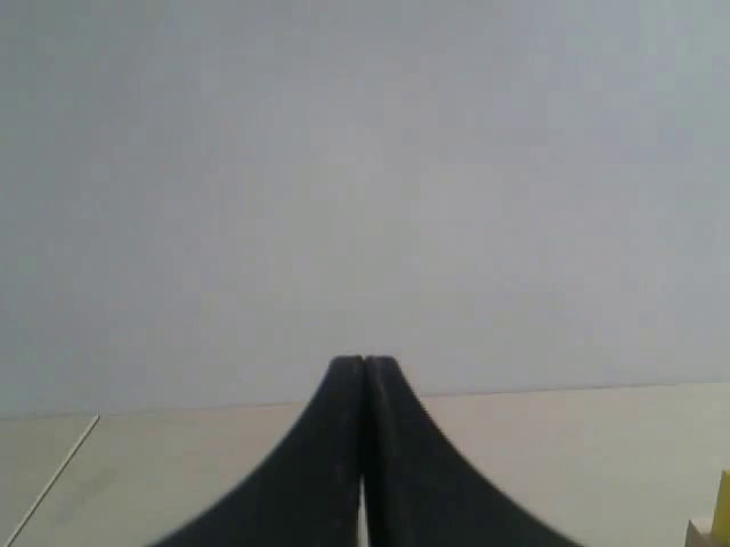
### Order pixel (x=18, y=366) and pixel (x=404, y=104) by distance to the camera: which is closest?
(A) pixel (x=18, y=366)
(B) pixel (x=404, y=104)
(B) pixel (x=404, y=104)

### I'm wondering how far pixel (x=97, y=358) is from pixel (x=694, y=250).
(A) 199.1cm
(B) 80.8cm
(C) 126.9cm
(B) 80.8cm

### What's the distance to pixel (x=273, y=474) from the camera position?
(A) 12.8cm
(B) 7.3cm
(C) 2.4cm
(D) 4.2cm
(B) 7.3cm

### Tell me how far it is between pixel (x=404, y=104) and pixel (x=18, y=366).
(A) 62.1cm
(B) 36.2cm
(A) 62.1cm

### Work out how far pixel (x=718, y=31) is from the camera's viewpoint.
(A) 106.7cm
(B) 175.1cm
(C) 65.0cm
(C) 65.0cm

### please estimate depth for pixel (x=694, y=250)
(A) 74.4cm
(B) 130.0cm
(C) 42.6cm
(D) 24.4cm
(A) 74.4cm

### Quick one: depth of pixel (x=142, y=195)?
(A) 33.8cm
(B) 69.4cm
(B) 69.4cm

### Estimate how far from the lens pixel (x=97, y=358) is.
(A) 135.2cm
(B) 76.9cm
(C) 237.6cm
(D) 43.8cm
(B) 76.9cm

